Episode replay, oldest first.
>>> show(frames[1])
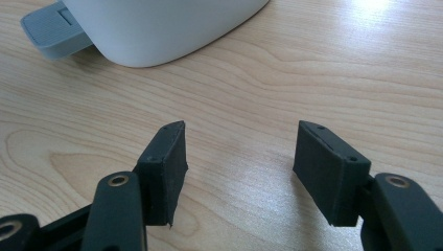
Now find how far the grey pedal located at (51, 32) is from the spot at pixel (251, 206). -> 17.9 centimeters.
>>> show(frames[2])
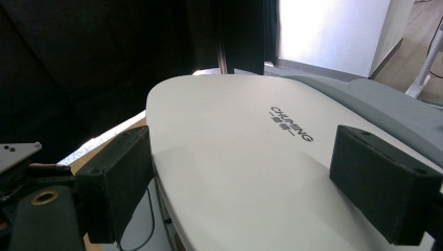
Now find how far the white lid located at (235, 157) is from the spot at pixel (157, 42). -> 140.0 centimeters.
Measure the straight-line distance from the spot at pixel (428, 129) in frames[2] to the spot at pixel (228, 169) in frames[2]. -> 11.7 centimeters.
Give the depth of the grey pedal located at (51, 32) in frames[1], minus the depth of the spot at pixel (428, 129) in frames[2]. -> 3.5 centimeters.
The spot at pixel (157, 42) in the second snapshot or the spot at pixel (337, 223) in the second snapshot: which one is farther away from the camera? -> The spot at pixel (157, 42) in the second snapshot.
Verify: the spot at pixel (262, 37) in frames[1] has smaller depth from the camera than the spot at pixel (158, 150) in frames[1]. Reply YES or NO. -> NO.
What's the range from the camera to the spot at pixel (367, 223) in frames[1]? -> 6.6 centimeters.
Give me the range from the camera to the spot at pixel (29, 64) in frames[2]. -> 98.4 centimeters.
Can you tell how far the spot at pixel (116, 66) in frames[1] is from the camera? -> 17.7 centimeters.
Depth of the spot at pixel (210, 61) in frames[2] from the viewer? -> 168.4 centimeters.
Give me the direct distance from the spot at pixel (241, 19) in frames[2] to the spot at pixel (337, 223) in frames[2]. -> 150.5 centimeters.
